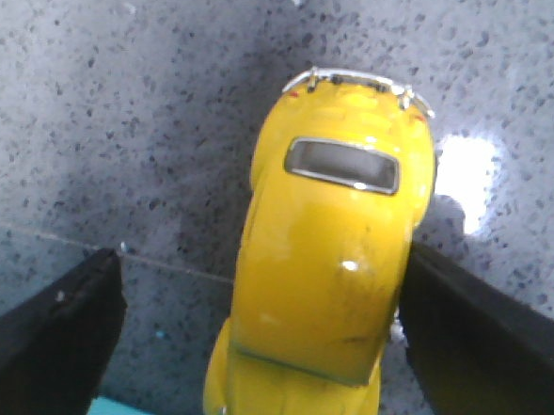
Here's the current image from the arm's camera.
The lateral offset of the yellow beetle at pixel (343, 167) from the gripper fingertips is 1.8 centimeters to the right.
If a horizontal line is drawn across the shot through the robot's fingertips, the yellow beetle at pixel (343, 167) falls above it.
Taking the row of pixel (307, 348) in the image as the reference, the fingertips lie above it.
